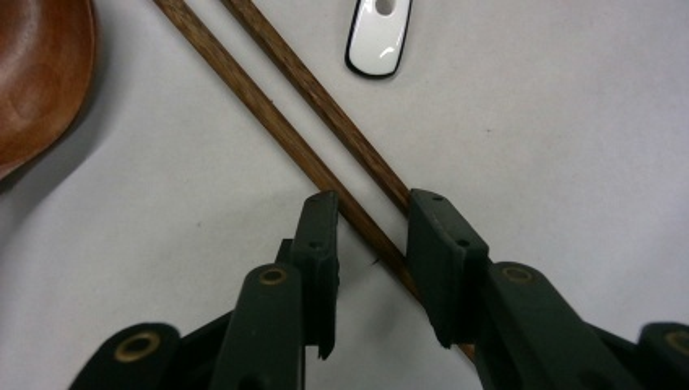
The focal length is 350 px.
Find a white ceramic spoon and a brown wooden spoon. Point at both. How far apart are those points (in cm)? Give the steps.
White ceramic spoon: pixel (379, 38), depth ≈ 10.7 cm
Brown wooden spoon: pixel (36, 73), depth ≈ 9.8 cm
Offset across the image ≈ 9.8 cm
Depth offset = 10.7 - 9.8 = 0.9 cm
Straight-line distance = sqrt(offset across the image^2 + depth offset^2) = sqrt(9.8^2 + 0.9^2) = 9.8 cm
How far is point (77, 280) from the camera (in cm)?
10.3
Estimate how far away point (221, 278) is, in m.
0.107
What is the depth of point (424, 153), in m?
0.115
